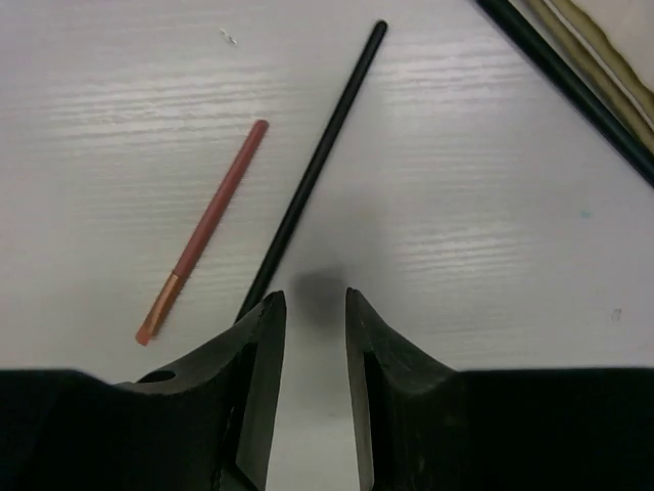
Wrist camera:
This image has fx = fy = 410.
- How much distance separates the camera from the black stick @ x=307, y=184?
(A) 14.6 centimeters
(B) 121.8 centimeters
(C) 60.1 centimeters
(D) 29.7 centimeters
- A
- Work out how far point x=515, y=294 is from the camera's viewpoint.
(A) 35.9 centimeters
(B) 15.9 centimeters
(C) 23.9 centimeters
- B
- Looking at this photo, what's the depth of point x=597, y=354?
(A) 25.5 centimeters
(B) 16.7 centimeters
- B
